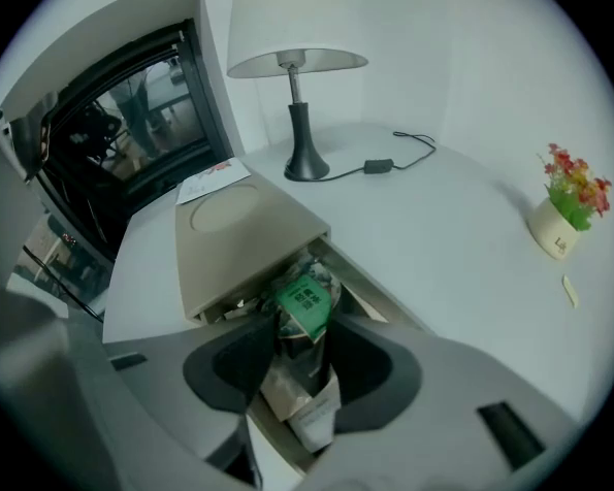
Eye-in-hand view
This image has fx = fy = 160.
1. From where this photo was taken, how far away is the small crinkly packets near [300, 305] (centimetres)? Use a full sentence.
The small crinkly packets near [300, 305] sits 11.0cm from the camera.
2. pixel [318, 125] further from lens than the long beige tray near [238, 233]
Yes
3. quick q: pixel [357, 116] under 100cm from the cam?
Yes
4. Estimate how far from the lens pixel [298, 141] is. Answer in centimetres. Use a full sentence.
The camera is separated from pixel [298, 141] by 25.4cm.
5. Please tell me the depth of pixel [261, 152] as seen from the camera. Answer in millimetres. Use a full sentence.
The range from the camera to pixel [261, 152] is 426mm.
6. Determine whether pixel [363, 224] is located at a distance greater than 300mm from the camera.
No
